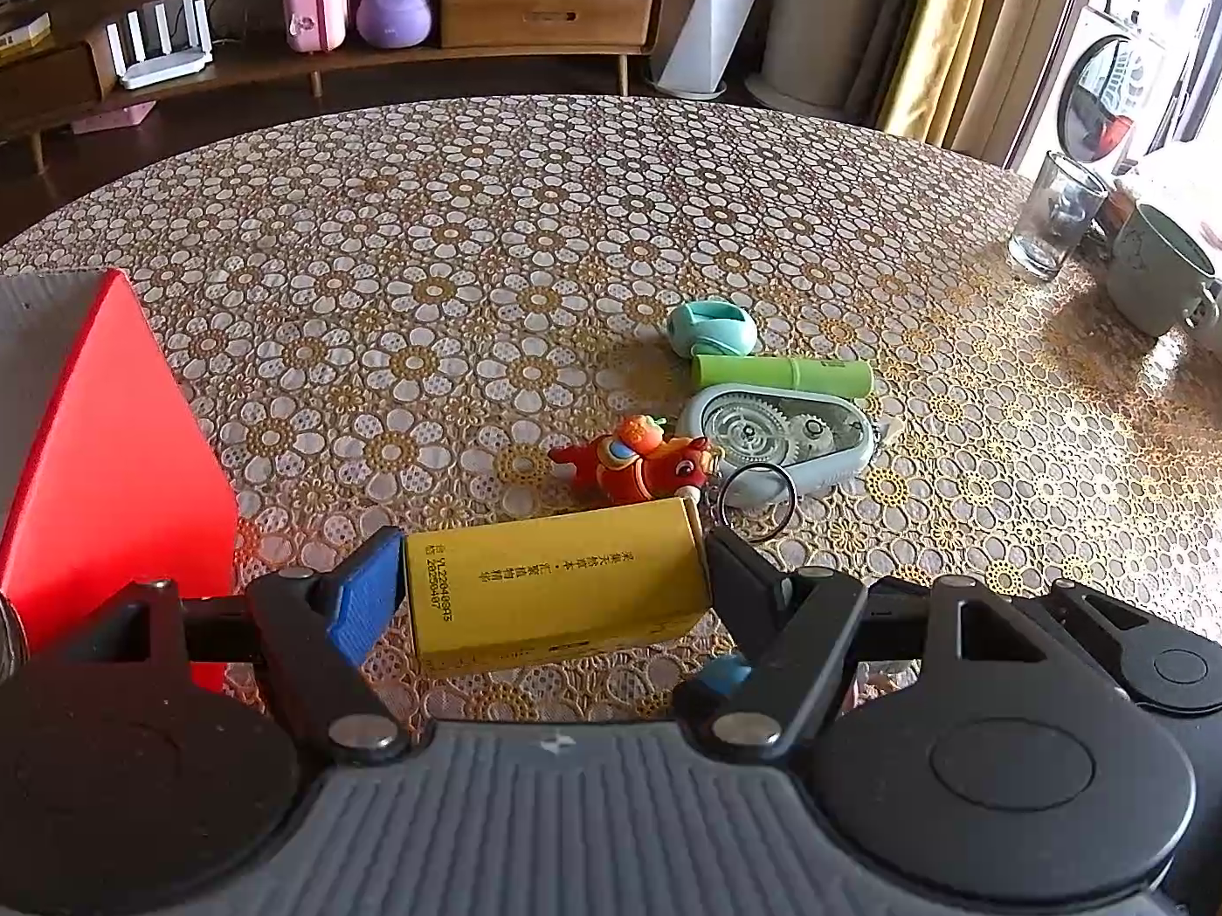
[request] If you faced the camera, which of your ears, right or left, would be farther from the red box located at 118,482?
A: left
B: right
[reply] A
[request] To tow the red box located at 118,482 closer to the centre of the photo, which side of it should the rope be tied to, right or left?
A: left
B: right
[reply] B
